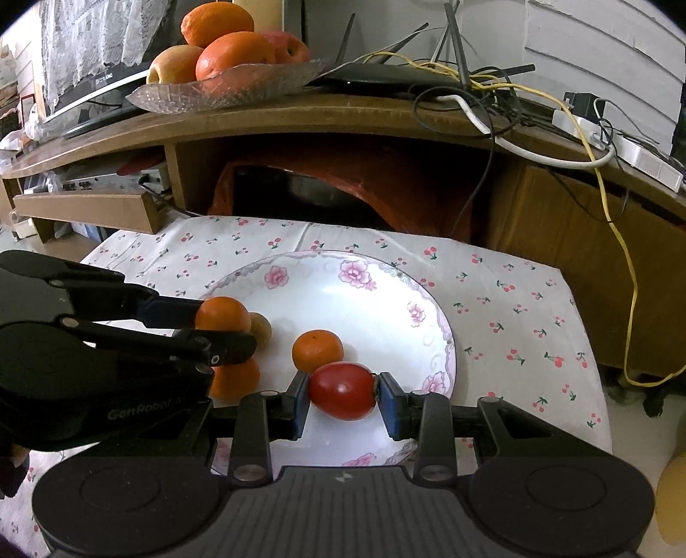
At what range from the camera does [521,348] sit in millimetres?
215

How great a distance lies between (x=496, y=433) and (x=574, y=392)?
177 mm

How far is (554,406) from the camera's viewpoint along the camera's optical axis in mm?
177

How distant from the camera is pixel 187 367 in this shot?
102 mm

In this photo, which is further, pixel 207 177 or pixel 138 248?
pixel 207 177

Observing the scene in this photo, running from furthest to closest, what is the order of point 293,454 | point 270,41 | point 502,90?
1. point 502,90
2. point 270,41
3. point 293,454

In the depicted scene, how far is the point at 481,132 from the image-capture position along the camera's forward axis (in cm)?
23.5

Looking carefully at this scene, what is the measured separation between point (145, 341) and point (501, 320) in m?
0.242

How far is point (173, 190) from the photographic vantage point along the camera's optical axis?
0.358 m

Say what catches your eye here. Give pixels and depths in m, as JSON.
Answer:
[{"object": "white floral plate", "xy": [343, 296], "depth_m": 0.243}, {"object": "orange mandarin", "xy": [223, 316], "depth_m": 0.170}, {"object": "small yellowish fruit", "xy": [262, 329], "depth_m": 0.206}, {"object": "wooden block", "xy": [86, 210], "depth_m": 0.364}, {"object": "red tomato-like fruit", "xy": [342, 389], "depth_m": 0.129}]

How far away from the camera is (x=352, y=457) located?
0.154 metres

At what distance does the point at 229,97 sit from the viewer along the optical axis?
257mm

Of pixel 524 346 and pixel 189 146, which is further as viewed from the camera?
pixel 189 146

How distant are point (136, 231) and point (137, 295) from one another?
277mm

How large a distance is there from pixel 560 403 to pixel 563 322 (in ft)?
0.280

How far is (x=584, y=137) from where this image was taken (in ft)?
0.705

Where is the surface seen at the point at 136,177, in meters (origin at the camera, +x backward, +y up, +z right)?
(-0.350, 0.174, -0.290)

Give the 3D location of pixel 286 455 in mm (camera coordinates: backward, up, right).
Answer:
(-160, -84, -32)
